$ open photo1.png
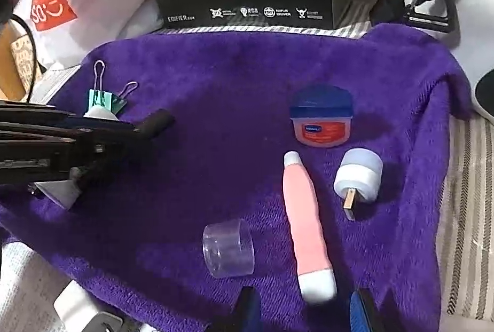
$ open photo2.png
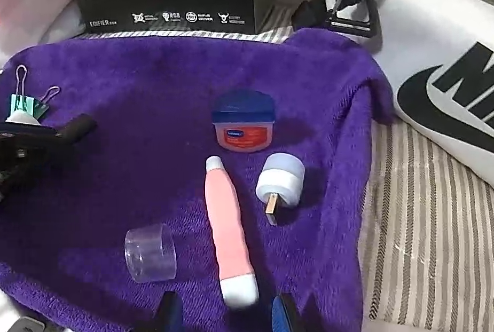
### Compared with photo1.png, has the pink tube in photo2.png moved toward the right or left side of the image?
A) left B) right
A

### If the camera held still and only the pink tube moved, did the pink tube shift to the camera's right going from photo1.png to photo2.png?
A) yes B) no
B

